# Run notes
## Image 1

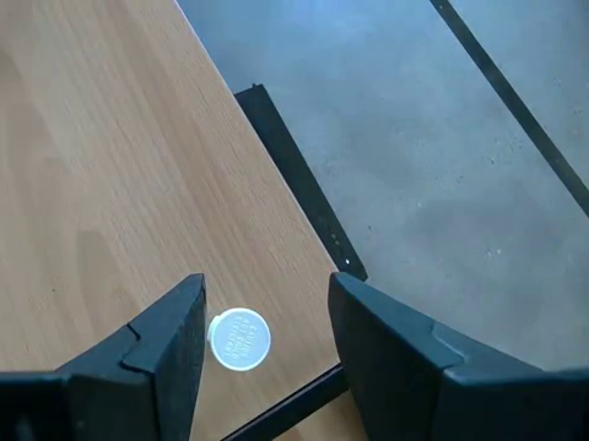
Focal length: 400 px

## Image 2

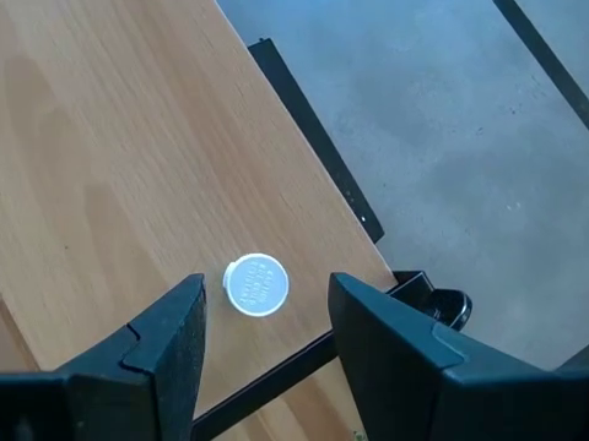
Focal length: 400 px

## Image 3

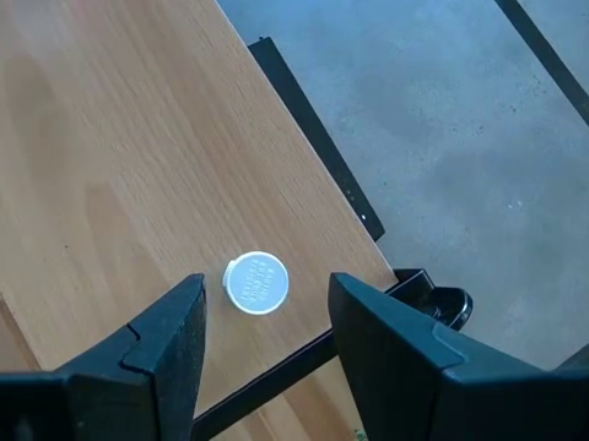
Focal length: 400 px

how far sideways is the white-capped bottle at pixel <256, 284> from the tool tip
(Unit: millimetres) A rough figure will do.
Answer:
left 2 millimetres
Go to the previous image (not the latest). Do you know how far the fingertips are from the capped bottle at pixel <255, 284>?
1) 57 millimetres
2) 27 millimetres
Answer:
1) 57 millimetres
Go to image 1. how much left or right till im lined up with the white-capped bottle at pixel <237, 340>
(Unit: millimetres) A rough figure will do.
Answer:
left 10 millimetres
